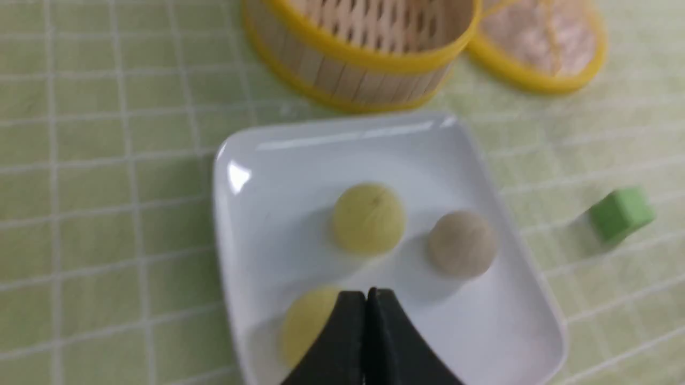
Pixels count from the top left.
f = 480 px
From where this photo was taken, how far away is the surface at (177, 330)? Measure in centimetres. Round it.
approx. 29 cm
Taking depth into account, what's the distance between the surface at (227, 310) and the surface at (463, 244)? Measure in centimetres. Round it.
approx. 17 cm
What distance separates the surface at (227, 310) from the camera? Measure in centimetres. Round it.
approx. 30 cm
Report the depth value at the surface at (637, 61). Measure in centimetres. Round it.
approx. 65 cm
